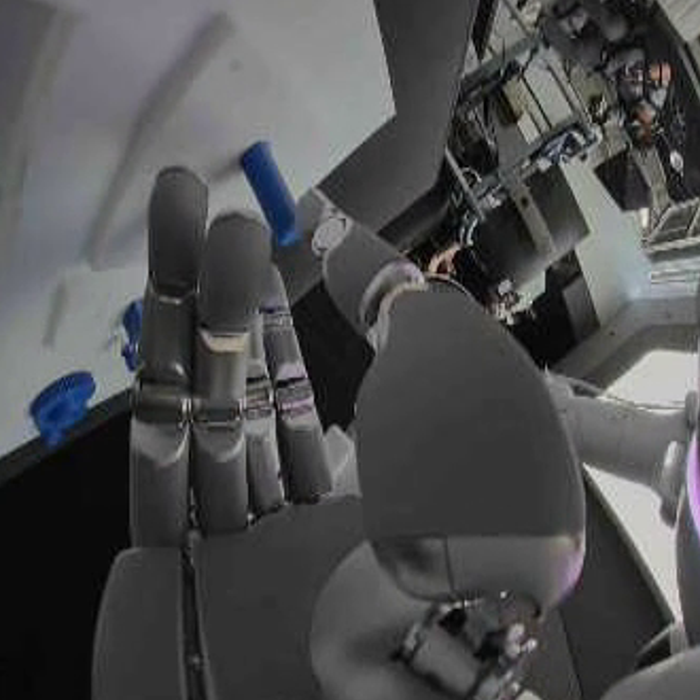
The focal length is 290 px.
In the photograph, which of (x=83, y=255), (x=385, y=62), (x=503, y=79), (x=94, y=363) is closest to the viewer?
(x=83, y=255)

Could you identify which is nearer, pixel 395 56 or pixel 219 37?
pixel 219 37

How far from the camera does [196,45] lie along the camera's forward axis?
0.06 metres

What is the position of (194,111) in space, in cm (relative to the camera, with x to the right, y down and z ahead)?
(-5.8, -7.2, 8.2)

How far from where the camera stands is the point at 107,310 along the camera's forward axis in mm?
143

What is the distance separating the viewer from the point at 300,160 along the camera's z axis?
16.9 centimetres

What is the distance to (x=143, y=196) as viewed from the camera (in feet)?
0.32

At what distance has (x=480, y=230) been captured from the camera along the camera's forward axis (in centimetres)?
114.2

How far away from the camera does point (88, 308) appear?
0.12m

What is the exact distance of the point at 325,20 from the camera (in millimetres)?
83

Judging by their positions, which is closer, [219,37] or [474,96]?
[219,37]

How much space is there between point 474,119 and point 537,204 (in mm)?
409

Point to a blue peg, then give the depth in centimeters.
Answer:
(270,194), 12.1 centimeters

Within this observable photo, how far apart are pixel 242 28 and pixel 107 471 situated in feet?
2.31

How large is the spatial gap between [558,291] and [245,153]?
356.8cm

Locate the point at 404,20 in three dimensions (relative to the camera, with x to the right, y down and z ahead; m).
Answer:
(0.031, -0.139, 0.110)

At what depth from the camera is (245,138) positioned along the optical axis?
0.382 ft

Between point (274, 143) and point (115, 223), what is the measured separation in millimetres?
88
